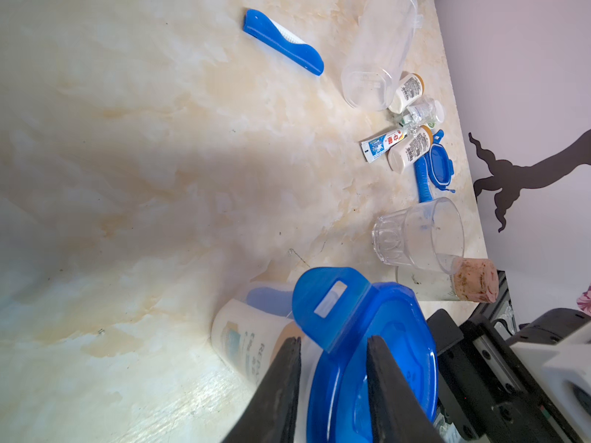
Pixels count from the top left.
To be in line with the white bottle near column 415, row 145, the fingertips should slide 13.4 cm right.
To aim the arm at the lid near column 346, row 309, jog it 0.6 cm right and 0.8 cm up.
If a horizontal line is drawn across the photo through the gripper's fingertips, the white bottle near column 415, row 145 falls above it.
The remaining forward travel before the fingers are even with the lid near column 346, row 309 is 1.2 cm.
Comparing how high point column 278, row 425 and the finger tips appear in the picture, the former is lower.
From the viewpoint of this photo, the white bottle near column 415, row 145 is 39.5 cm away.
